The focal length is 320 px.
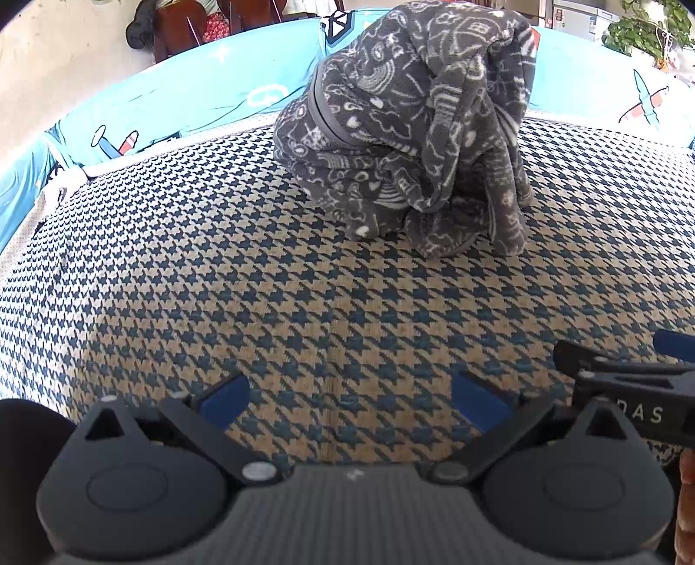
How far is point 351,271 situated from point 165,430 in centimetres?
22.7

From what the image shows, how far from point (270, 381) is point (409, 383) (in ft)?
0.34

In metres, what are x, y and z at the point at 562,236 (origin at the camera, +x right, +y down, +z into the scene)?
(0.220, -0.067, 0.287)

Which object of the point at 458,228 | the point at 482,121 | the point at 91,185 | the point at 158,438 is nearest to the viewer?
the point at 158,438

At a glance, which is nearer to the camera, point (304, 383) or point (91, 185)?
point (304, 383)

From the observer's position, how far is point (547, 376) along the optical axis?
0.21 metres

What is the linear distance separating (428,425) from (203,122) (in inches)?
24.92

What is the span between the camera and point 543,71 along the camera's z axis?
1.318 ft

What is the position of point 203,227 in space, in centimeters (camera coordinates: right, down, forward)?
(-18.2, -8.7, 35.5)

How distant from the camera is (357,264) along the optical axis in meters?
0.29

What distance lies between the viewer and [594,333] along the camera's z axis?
0.22 meters

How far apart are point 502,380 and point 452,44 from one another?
23.7 centimetres

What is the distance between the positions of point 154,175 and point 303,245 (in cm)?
37.3

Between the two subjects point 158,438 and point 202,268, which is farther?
point 202,268

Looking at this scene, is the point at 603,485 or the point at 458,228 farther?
the point at 458,228

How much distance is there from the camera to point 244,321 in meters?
0.27

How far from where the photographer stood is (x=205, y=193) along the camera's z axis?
0.40 m

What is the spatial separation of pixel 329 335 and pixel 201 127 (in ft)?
1.75

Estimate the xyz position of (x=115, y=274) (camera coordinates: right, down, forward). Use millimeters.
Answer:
(-306, -33, 331)

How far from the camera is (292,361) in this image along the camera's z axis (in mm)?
244

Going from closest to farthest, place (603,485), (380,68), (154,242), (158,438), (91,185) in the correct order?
1. (603,485)
2. (158,438)
3. (380,68)
4. (154,242)
5. (91,185)

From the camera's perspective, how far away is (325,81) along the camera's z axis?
0.25m

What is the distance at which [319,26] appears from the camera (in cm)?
40.5
